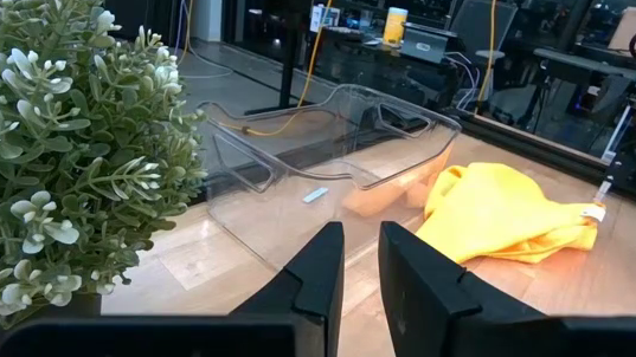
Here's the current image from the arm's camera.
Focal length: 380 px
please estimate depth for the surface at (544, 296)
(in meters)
Maybe 0.350 meters.
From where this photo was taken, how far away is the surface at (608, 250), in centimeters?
43.7 centimeters.
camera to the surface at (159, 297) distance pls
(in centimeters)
Somewhere near 28.6 centimeters.
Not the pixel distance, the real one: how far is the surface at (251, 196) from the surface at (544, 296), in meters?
That's roughly 0.285 meters.
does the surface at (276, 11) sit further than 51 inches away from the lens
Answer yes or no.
Yes.
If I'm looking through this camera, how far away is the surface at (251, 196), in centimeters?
33.9 centimeters or so.
